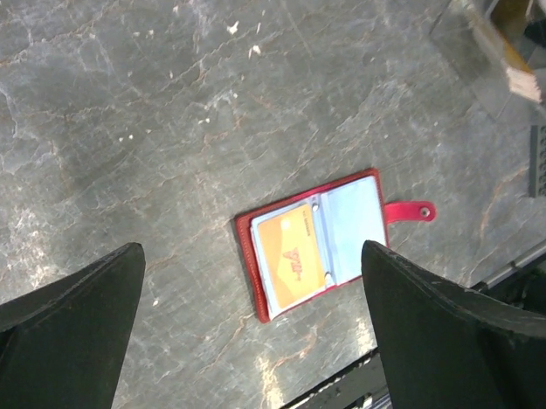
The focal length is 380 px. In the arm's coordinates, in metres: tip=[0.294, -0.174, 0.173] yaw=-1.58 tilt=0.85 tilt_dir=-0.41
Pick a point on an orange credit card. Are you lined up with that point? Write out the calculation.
Orange credit card: at (286, 233)
Going straight down, the gripper lands at: (168, 203)
Gap right in the picture ≈ 0.102 m
Gap up in the picture ≈ -0.032 m
Picture right, in the arm's axes = (cos(yaw), sin(yaw)) = (cos(-1.58), sin(-1.58)) = (-0.009, -1.000)
Picture up, in the arm's axes = (-sin(yaw), cos(yaw)) = (1.000, -0.009)
Move = gap right × picture right + gap up × picture up = 0.102 × (-0.009, -1.000) + (-0.032) × (1.000, -0.009) = (-0.033, -0.102) m
Target = tip + move = (0.294, -0.174) + (-0.033, -0.102) = (0.261, -0.276) m
Distance to move = √((-0.033)² + (-0.102)²) = 0.107 m
Lined up (within 0.02 m)? 0.107 ≥ 0.02, so no
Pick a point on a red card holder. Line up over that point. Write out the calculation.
Red card holder: at (400, 211)
Going straight down, the gripper lands at: (168, 203)
Gap right in the picture ≈ 0.240 m
Gap up in the picture ≈ -0.022 m
Picture right, in the arm's axes = (cos(yaw), sin(yaw)) = (cos(-1.58), sin(-1.58)) = (-0.009, -1.000)
Picture up, in the arm's axes = (-sin(yaw), cos(yaw)) = (1.000, -0.009)
Move = gap right × picture right + gap up × picture up = 0.240 × (-0.009, -1.000) + (-0.022) × (1.000, -0.009) = (-0.024, -0.240) m
Target = tip + move = (0.294, -0.174) + (-0.024, -0.240) = (0.270, -0.414) m
Distance to move = √((-0.024)² + (-0.240)²) = 0.241 m
Lined up before moving (within 0.02 m)? 0.241 ≥ 0.02, so no
